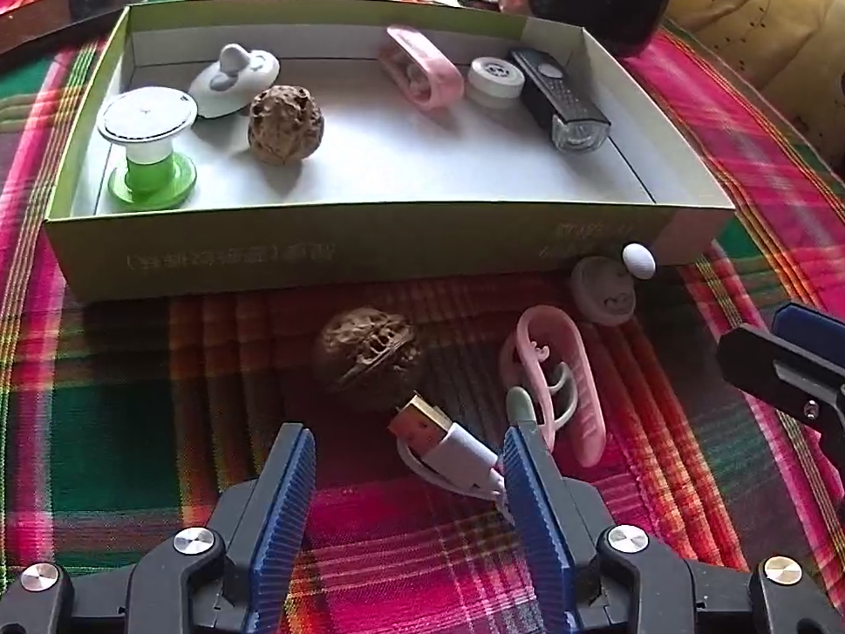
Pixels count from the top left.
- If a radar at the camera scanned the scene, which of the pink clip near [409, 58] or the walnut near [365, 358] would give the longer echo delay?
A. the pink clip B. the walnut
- A.
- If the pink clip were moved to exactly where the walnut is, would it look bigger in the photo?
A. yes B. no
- A.
